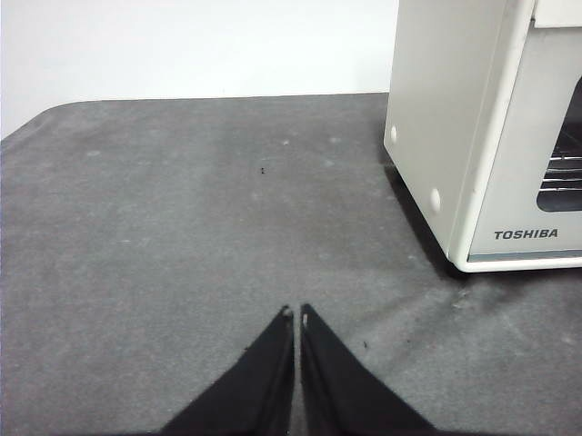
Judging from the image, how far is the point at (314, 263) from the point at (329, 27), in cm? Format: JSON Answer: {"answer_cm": 46.9}
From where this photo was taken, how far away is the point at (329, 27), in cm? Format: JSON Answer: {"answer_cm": 65.1}
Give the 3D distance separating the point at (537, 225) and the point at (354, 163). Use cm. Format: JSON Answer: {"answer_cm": 24.6}
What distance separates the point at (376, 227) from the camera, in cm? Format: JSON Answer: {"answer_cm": 36.9}
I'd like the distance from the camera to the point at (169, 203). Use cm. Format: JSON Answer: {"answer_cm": 41.1}
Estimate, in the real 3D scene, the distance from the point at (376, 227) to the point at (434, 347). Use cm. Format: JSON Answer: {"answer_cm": 13.5}
